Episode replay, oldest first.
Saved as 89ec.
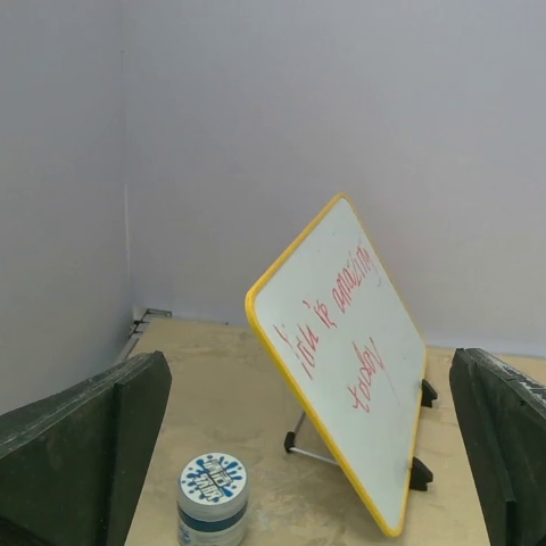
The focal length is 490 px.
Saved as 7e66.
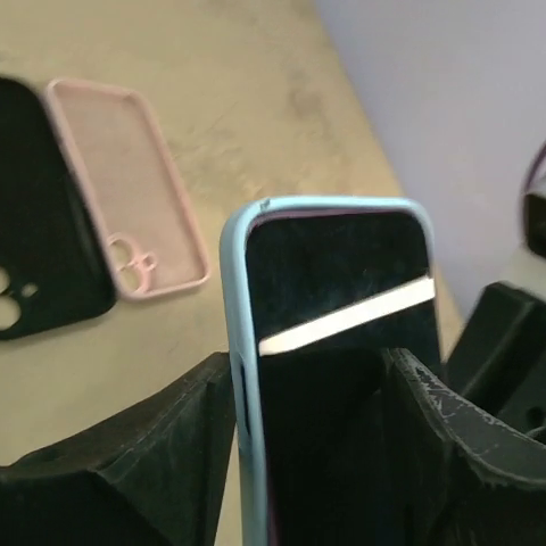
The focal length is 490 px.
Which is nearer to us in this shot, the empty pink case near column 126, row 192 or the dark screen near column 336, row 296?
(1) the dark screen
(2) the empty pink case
(1) the dark screen
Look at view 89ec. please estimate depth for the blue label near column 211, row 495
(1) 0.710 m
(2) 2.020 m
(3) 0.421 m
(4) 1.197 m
(3) 0.421 m
